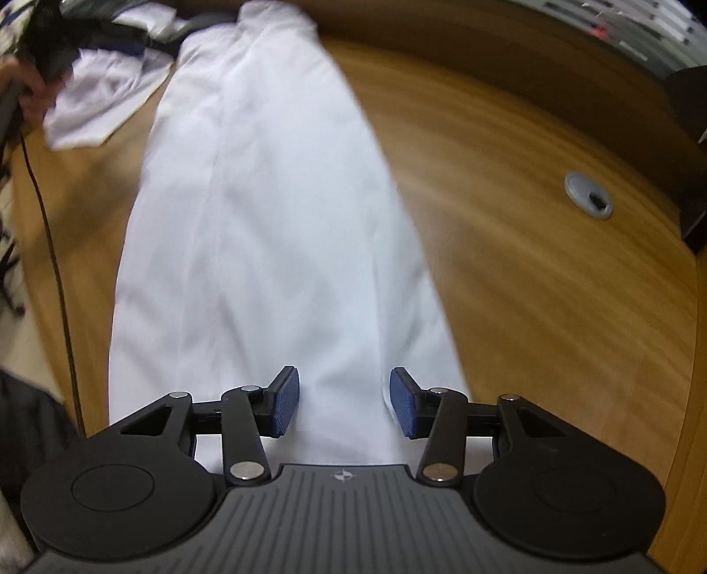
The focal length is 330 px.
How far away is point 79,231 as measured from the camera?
0.263m

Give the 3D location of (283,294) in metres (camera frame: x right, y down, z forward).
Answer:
(-0.033, -0.004, 0.189)

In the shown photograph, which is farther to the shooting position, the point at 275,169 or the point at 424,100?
the point at 424,100

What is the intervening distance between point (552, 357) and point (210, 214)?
257 mm

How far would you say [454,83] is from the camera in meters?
0.347

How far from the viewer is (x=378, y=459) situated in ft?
0.440

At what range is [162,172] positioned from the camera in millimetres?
255

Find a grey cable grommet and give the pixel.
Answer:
[589,195]

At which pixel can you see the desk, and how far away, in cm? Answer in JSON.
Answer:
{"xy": [508, 230], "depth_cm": 23.4}

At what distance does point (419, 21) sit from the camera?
317mm

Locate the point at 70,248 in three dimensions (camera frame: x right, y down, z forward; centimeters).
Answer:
(-27.7, -5.4, 25.3)

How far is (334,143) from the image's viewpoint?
0.830 ft

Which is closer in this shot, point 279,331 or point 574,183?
point 279,331

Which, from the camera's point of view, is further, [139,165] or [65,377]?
[139,165]

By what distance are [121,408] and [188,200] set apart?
161 mm

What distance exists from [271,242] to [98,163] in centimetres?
33.3

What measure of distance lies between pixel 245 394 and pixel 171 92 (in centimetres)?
40.9

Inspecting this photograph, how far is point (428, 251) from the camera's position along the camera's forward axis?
0.228 m

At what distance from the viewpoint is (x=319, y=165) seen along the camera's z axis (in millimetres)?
241
